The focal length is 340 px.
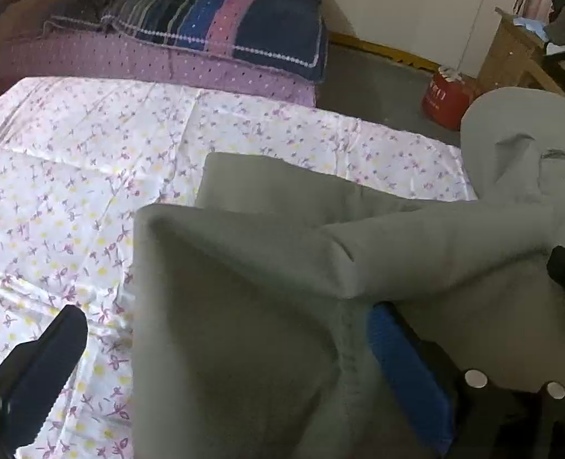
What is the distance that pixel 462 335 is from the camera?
4.86 inches

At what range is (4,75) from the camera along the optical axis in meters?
0.889

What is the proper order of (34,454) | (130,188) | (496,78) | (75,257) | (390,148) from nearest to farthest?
(34,454) → (75,257) → (130,188) → (390,148) → (496,78)

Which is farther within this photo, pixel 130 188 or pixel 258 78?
pixel 258 78

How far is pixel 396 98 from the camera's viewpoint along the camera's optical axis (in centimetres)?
175.7

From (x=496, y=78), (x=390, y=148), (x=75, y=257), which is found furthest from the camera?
(x=496, y=78)

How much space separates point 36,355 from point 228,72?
97.7 centimetres

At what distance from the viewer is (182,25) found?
82.8 cm

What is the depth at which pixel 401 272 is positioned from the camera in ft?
0.384

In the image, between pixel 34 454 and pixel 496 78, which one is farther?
pixel 496 78

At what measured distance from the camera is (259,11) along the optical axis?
887 millimetres

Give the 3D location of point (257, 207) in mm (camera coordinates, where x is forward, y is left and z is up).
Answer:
(159, 12, 10)

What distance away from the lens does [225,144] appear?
191 mm

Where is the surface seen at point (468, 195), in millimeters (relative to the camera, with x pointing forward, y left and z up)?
(204, -126, 21)

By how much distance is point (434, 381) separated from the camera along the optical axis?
7.1 centimetres

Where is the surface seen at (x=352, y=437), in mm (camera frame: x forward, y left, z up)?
(101, -27, -71)

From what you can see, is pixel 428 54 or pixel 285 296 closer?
pixel 285 296

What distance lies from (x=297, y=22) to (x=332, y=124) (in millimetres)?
867

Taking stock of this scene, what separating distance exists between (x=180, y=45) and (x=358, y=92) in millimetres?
1129

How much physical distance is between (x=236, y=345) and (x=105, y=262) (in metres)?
0.073

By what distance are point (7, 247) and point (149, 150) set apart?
96 mm

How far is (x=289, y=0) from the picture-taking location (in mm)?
1012

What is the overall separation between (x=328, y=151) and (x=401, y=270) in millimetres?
106
